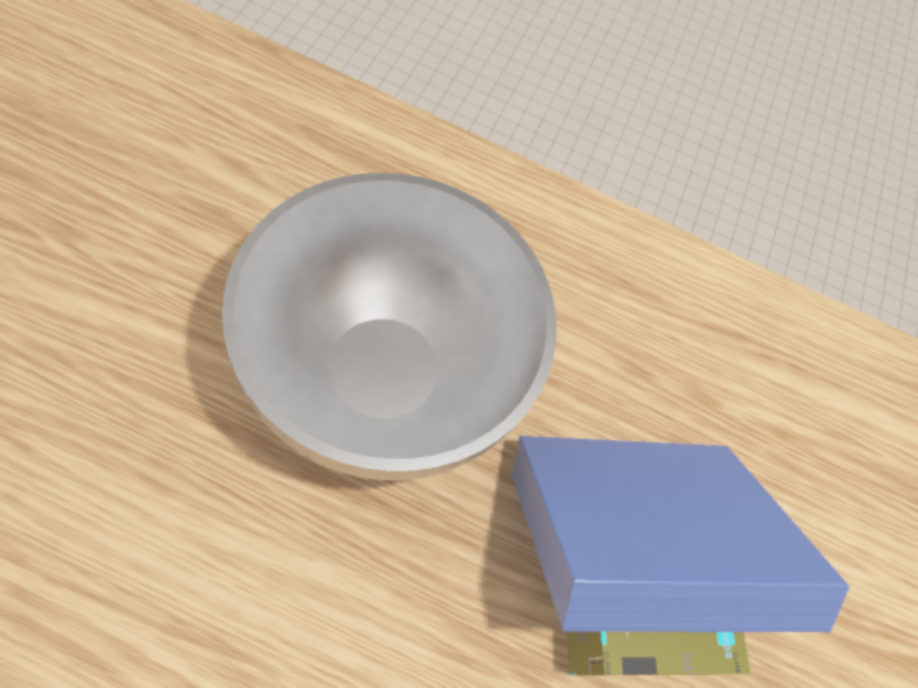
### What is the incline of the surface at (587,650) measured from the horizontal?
About 90 degrees

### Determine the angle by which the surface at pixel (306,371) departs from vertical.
About 56 degrees

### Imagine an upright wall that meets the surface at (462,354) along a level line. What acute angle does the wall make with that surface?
About 55 degrees

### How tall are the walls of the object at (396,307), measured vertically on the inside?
About 63 millimeters

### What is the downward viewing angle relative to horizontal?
About 63 degrees

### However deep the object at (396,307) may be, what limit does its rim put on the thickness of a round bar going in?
About 127 millimeters

